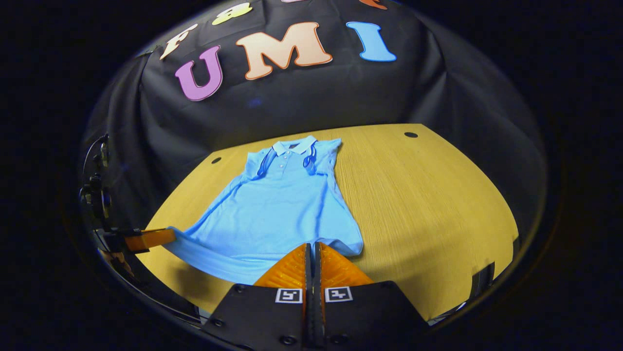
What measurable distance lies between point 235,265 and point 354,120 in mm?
699

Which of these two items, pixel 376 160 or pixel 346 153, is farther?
pixel 346 153

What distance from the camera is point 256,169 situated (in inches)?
17.19

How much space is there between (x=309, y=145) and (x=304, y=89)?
0.901 feet

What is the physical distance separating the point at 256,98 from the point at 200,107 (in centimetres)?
28.8

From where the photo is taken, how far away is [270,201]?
334 millimetres

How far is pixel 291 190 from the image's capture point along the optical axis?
1.150 feet

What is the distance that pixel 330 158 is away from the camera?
42.4 cm

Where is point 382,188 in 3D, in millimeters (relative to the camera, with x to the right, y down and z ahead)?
(149, 21, 305)

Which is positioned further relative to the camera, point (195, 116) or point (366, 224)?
point (195, 116)

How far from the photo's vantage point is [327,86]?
51.9 cm

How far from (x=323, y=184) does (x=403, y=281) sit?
0.269 m

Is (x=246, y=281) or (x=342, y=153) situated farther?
(x=342, y=153)

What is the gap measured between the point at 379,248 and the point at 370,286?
0.536ft

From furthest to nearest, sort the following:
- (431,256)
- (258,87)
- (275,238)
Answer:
(258,87) > (275,238) > (431,256)

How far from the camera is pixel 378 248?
0.200 meters

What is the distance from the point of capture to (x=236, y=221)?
29.6cm

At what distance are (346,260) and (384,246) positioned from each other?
0.135 m

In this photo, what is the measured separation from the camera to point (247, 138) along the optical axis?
2.228 ft

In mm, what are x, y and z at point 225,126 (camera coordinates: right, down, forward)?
(-415, -285, 623)

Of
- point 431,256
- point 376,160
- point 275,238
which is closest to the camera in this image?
point 431,256

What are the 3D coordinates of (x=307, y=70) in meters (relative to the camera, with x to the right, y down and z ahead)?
(-0.019, -0.485, 0.471)

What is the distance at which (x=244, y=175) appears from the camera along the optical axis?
0.423 m
